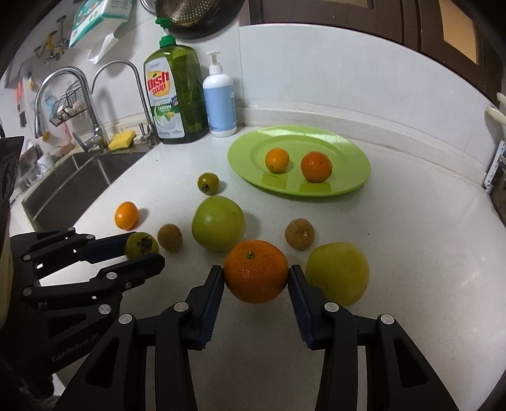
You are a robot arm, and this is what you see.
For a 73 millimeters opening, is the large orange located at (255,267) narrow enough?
Yes
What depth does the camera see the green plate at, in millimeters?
It's roughly 301 millimeters from the lens.
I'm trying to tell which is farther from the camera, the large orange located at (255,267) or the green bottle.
The green bottle lies farther out.
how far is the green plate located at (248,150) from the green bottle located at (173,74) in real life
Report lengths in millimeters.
Roughly 213 millimeters in a straight line.
